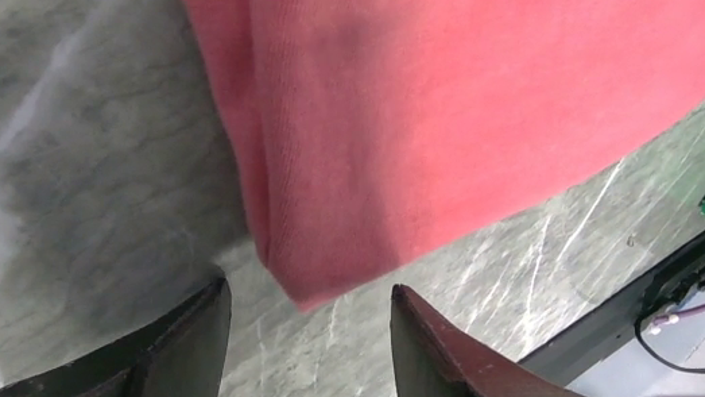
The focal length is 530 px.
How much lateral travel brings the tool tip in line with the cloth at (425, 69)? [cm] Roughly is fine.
Right by 3 cm.
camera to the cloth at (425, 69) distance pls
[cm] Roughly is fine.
12 cm.
